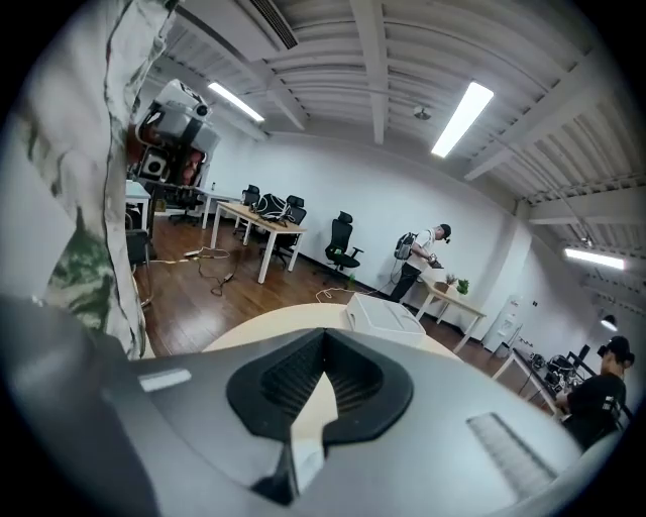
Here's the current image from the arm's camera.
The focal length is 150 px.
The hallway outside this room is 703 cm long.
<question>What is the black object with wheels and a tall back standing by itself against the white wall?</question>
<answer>An office chair</answer>
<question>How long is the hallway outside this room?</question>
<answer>703 cm</answer>
<question>Which lies at the greater depth: the spot at 283,130 or the spot at 232,297?</question>
<answer>The spot at 283,130.</answer>
<question>If you measured from the camera, would the spot at 452,247 or the spot near 384,315 be closer?</question>
<answer>The spot near 384,315.</answer>
<question>If I'm looking through this camera, how far away is the spot at 356,266?</question>
<answer>About 2.53 meters.</answer>
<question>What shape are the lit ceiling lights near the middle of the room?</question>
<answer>They are long, narrow rectangles.</answer>
<question>How much distance separates the camera from the spot at 202,280?</question>
<answer>About 1.39 meters.</answer>
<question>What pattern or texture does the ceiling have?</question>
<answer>The ceiling has a ribbed texture with parallel lines running across it.</answer>
